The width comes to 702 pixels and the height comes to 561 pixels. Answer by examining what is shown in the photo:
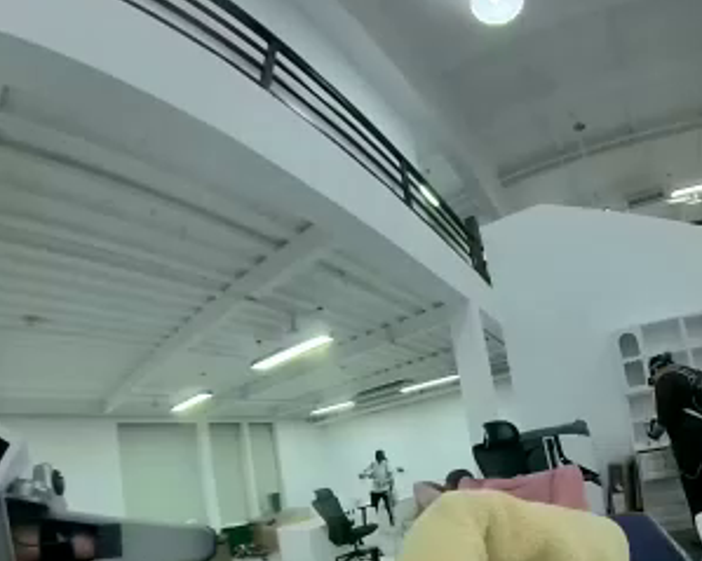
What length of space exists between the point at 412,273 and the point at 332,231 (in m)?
0.775

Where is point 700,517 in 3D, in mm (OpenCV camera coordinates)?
(864, 527, 453)

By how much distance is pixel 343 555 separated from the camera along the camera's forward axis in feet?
11.847

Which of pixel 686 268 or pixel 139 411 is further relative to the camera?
pixel 139 411

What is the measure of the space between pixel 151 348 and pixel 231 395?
197.8 centimetres

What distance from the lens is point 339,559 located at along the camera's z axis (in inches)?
139.67

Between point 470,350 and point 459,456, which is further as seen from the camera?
point 459,456

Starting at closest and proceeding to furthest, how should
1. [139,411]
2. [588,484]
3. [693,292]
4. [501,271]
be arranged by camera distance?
[588,484] < [693,292] < [501,271] < [139,411]

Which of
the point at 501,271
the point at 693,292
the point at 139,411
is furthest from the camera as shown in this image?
the point at 139,411

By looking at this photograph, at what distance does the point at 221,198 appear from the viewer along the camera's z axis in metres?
2.165

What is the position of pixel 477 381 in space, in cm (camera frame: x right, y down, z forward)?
(107.6, 83.2, 279.4)

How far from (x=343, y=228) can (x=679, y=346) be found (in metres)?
3.090

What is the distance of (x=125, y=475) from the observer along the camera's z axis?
455.6cm

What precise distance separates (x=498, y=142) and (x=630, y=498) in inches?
236.79

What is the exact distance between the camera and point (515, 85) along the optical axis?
513.0cm

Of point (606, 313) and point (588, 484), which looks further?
point (606, 313)

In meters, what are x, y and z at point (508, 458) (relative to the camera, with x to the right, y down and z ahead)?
(0.967, 1.083, 1.836)

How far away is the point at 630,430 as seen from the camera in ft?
7.723

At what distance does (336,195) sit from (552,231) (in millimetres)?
2907

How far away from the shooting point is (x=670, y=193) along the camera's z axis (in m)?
6.171

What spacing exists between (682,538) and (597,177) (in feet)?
23.505

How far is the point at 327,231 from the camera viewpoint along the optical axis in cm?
219.4

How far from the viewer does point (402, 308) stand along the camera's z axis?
12.347 feet
